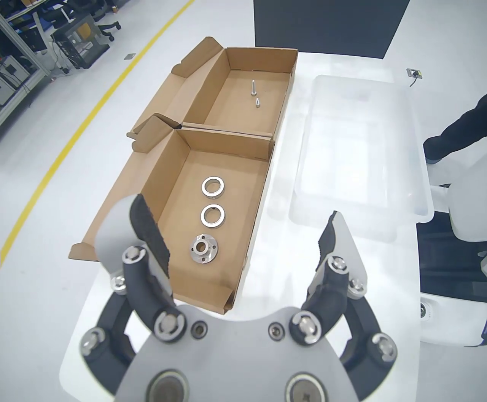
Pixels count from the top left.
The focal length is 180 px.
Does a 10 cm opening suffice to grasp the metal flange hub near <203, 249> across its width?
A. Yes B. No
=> A. Yes
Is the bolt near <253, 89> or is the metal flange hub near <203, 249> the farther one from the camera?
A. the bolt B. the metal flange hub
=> A. the bolt
